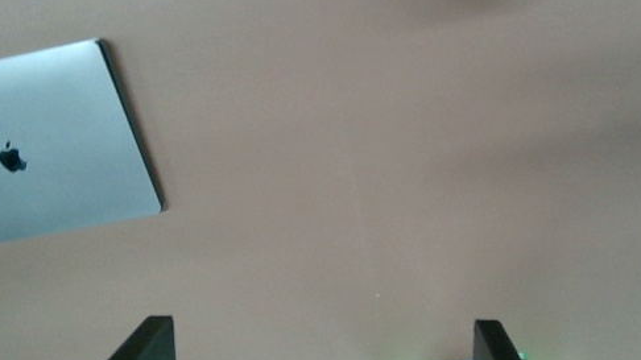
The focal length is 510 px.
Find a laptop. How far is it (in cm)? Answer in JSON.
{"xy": [40, 156], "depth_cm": 58.7}
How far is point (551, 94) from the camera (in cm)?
56.4
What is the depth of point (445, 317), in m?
0.66
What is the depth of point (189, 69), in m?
0.56
